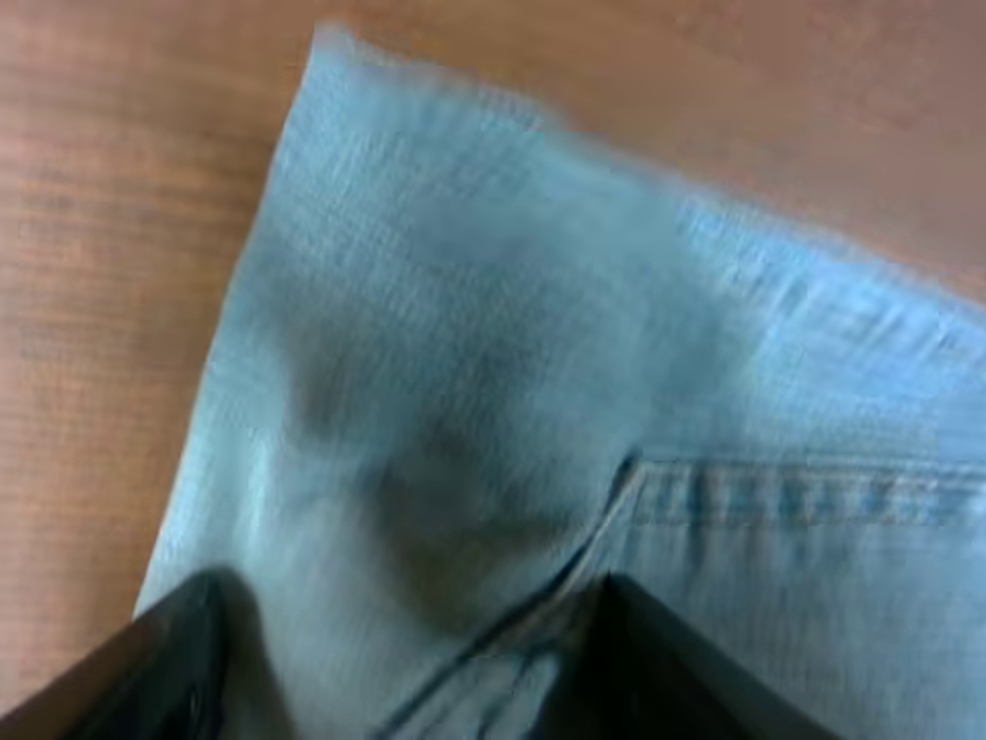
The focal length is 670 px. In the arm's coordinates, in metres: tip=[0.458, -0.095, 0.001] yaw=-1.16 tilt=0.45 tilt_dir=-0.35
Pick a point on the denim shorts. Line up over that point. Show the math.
Denim shorts: at (557, 362)
Going straight down, the gripper lands at: (401, 598)
Gap right in the picture ≈ 0.027 m
Gap up in the picture ≈ 0.033 m
Picture right, in the arm's axes = (cos(yaw), sin(yaw)) = (cos(-1.16), sin(-1.16)) = (0.399, -0.917)
Picture up, in the arm's axes = (-sin(yaw), cos(yaw)) = (0.917, 0.399)
Move = gap right × picture right + gap up × picture up = 0.027 × (0.399, -0.917) + 0.033 × (0.917, 0.399) = (0.041, -0.012) m
Goal = tip + move = (0.458, -0.095) + (0.041, -0.012) = (0.499, -0.107) m
Length of the move = √(0.041² + (-0.012)²) = 0.043 m
Lined up before the move (within 0.02 m)? 0.043 ≥ 0.02, so no
